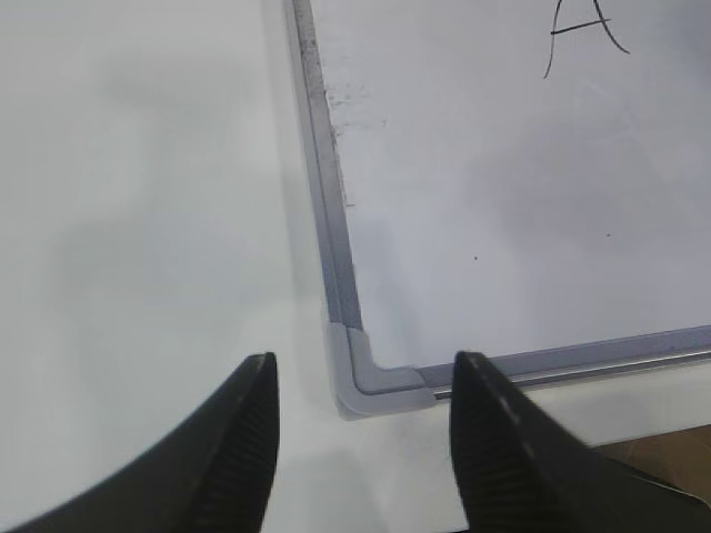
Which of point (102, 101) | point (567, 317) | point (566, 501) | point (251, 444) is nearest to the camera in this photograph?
point (566, 501)

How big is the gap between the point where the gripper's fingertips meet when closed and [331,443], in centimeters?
15.4

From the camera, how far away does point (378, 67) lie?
335 mm

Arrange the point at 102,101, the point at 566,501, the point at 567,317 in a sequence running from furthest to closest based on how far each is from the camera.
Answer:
the point at 102,101
the point at 567,317
the point at 566,501

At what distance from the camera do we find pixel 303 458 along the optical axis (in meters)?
0.259

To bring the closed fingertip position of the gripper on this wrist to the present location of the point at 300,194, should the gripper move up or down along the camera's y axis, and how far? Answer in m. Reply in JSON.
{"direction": "up", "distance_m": 0.062}

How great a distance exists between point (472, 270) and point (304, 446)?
123 millimetres

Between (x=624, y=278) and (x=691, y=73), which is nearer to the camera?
(x=624, y=278)

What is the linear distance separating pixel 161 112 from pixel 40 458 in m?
0.192

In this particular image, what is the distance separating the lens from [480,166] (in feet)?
1.025

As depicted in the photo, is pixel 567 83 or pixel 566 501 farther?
pixel 567 83

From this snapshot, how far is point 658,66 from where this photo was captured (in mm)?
339

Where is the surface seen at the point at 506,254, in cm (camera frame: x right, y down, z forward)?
(8.1, 0.3, 29.4)

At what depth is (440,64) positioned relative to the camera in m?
0.336

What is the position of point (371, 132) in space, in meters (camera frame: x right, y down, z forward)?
(0.009, -0.068, 0.319)

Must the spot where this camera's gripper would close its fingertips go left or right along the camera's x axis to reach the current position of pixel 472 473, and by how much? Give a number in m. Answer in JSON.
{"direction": "right", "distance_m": 0.019}

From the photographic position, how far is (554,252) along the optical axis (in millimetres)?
295

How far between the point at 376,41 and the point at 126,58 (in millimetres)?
153

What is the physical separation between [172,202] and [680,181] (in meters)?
0.285

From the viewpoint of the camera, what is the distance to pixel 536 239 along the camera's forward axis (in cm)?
29.7

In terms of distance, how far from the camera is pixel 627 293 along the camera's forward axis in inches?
11.32

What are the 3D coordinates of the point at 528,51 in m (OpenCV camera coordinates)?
(0.107, -0.122, 0.341)

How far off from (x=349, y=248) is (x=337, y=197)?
31 millimetres

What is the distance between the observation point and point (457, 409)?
112 millimetres

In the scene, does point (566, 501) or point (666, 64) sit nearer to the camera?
point (566, 501)

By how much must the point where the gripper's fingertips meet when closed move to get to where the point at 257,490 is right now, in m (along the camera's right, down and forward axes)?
(-0.020, 0.012, -0.021)

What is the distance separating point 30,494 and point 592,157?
1.100 feet
